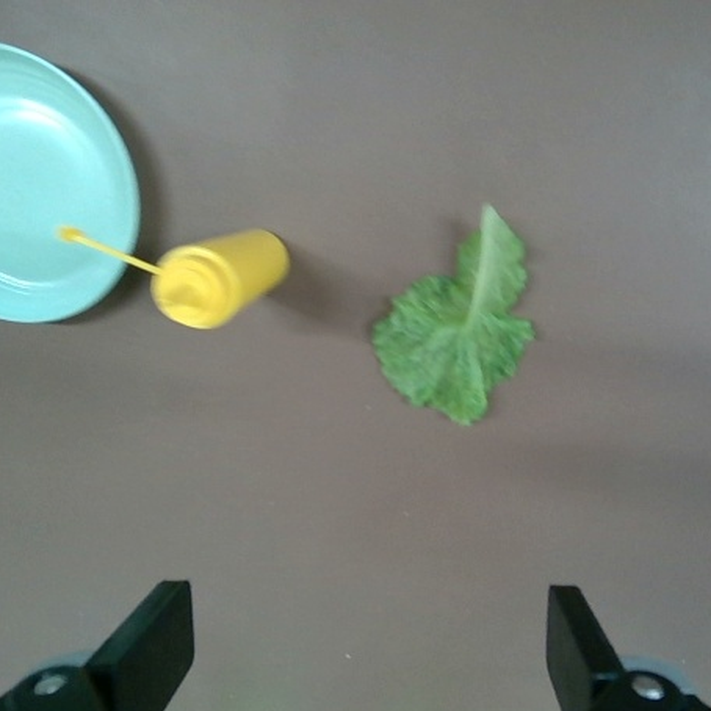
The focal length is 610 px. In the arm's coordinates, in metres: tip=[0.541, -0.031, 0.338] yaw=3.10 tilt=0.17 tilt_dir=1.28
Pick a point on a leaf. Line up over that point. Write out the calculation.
Leaf: at (448, 340)
Where the gripper would land: (415, 336)
Offset right in the image ≈ 0.026 m
Offset up in the image ≈ -0.002 m
Image right, in the arm's axes = (cos(yaw), sin(yaw)) = (cos(3.10), sin(3.10)) = (-0.999, 0.042)
Image up, in the arm's axes = (-sin(yaw), cos(yaw)) = (-0.042, -0.999)
Move = offset right · image right + offset up · image up = 0.026 · (-0.999, 0.042) + (-0.002) · (-0.042, -0.999) = (-0.026, 0.003) m
New position = tip + move = (0.541, -0.031) + (-0.026, 0.003) = (0.515, -0.028) m
Length of the move = √((-0.026)² + 0.003²) = 0.026 m
Lined up before the move (within 0.02 m)? 0.026 ≥ 0.02, so no
